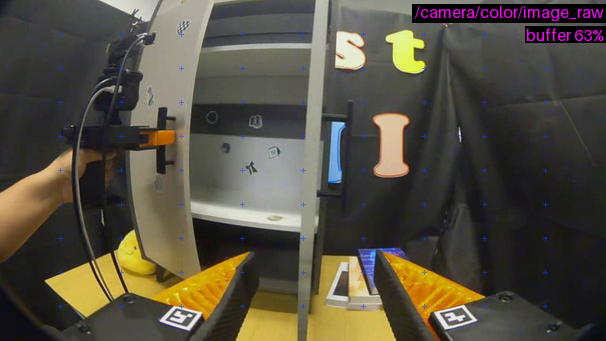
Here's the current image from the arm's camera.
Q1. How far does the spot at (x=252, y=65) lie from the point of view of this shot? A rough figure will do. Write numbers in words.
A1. Five hundred sixty-nine millimetres.

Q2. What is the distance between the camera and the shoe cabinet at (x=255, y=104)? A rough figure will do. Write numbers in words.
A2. Seven hundred thirty-three millimetres.

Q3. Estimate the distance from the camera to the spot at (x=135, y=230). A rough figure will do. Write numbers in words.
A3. Five hundred fifty millimetres.

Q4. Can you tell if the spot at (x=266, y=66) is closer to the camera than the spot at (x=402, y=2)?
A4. Yes.

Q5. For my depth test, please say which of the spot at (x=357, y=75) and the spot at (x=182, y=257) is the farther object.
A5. The spot at (x=357, y=75).

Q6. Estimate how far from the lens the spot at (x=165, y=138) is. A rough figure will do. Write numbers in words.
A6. Four hundred five millimetres.

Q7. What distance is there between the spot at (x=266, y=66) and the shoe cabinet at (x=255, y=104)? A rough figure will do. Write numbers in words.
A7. One hundred seventy-seven millimetres.

